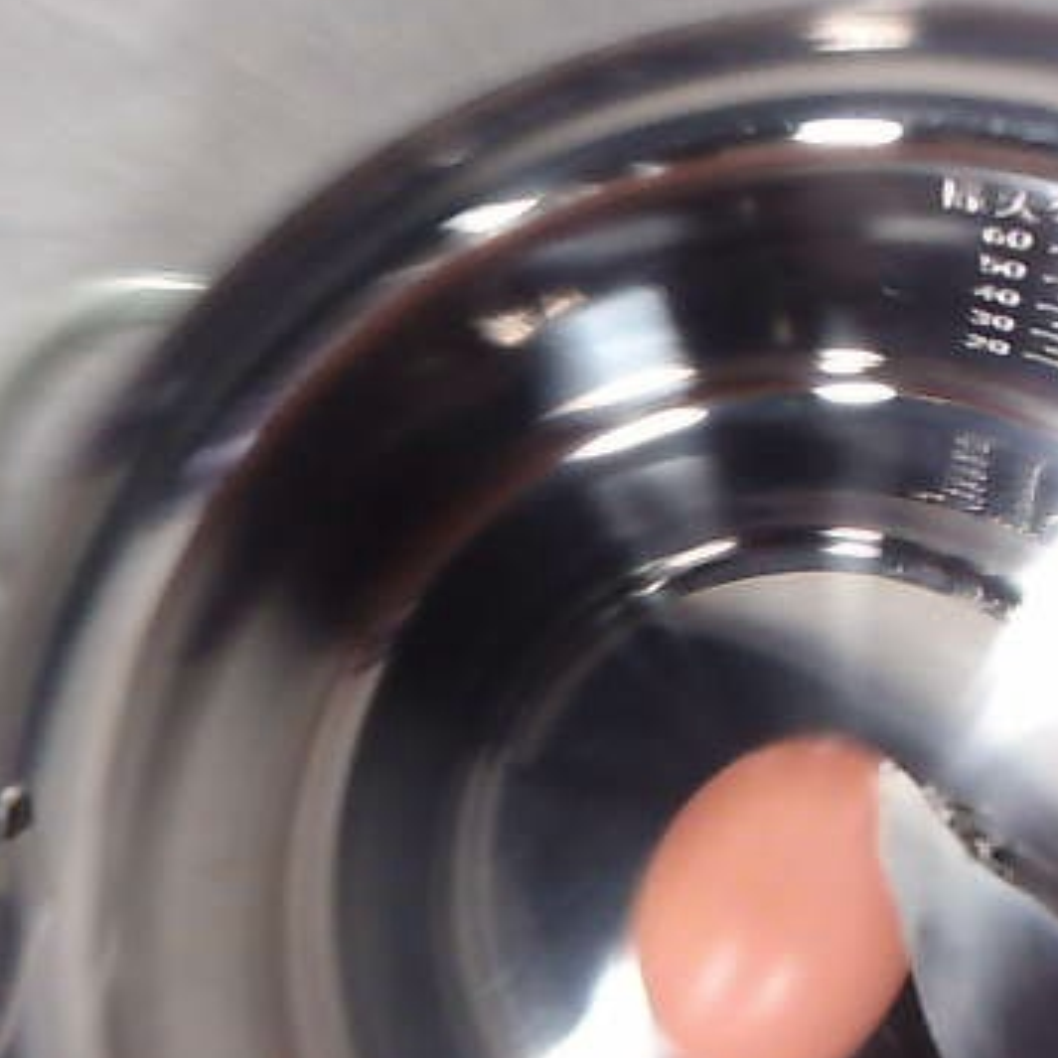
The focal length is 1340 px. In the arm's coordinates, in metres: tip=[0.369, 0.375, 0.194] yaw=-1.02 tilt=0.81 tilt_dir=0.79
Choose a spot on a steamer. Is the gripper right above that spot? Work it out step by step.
Steamer: at (388, 749)
Where the gripper would land: (657, 1002)
Offset right in the image: about -0.041 m
Offset up in the image: about 0.038 m
Image right, in the arm's axes = (cos(yaw), sin(yaw)) = (cos(-1.02), sin(-1.02)) = (0.523, -0.852)
Image up, in the arm's axes = (-sin(yaw), cos(yaw)) = (0.852, 0.523)
Move = offset right * image right + offset up * image up = -0.041 * (0.523, -0.852) + 0.038 * (0.852, 0.523) = (0.011, 0.055) m
Target = tip + move = (0.369, 0.375) + (0.011, 0.055) = (0.380, 0.430) m
Length of the move = sqrt(0.011^2 + 0.055^2) = 0.056 m
Lined up (within 0.02 m)? 0.056 >= 0.02, so no
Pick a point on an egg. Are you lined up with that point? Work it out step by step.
Egg: at (776, 922)
Where the gripper would land: (657, 1002)
Offset right in the image: about 0.027 m
Offset up in the image: about 0.002 m
Image right, in the arm's axes = (cos(yaw), sin(yaw)) = (cos(-1.02), sin(-1.02)) = (0.523, -0.852)
Image up, in the arm's axes = (-sin(yaw), cos(yaw)) = (0.852, 0.523)
Move = offset right * image right + offset up * image up = 0.027 * (0.523, -0.852) + 0.002 * (0.852, 0.523) = (0.016, -0.022) m
Target = tip + move = (0.369, 0.375) + (0.016, -0.022) = (0.385, 0.353) m
Length of the move = sqrt(0.016^2 + (-0.022)^2) = 0.027 m
Lined up (within 0.02 m)? 0.027 >= 0.02, so no
